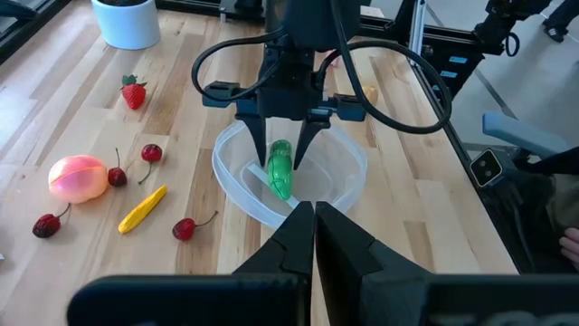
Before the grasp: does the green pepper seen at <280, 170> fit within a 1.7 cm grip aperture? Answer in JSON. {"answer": false}
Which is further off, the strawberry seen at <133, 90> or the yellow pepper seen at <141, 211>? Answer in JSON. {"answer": "strawberry"}
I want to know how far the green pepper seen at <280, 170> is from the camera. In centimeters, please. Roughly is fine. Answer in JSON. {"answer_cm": 34}
